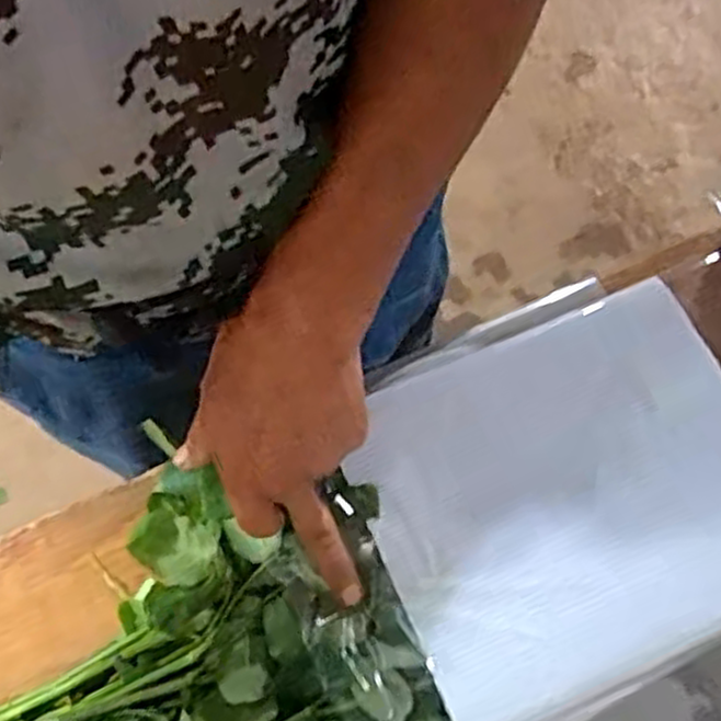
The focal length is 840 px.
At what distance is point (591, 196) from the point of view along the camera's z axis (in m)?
1.485

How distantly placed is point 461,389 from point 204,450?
0.529 feet

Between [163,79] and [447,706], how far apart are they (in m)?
0.334

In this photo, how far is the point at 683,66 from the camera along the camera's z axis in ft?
5.145

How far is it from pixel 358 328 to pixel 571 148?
1245mm

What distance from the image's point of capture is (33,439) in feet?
4.221

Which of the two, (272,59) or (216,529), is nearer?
(272,59)

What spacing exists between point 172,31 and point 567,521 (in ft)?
1.027

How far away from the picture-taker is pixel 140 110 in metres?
0.300

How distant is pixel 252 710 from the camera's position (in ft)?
1.471

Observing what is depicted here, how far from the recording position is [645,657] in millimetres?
420

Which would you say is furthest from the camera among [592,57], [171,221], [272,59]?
[592,57]

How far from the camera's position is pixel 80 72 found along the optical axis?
272mm

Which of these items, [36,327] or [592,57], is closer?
[36,327]

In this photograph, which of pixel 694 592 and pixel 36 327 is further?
pixel 36 327

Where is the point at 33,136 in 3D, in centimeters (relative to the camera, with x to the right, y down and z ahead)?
(-11.0, -7.5, 28.2)

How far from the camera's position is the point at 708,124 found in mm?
1531

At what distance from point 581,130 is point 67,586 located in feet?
4.224

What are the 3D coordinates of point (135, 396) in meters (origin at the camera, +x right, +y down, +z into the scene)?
(-0.153, 0.025, 0.561)

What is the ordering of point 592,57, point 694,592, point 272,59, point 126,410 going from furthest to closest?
1. point 592,57
2. point 126,410
3. point 694,592
4. point 272,59

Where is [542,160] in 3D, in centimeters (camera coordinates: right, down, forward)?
(32.1, -35.1, 151.5)

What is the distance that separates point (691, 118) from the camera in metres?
1.538

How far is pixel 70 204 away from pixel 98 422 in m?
0.296
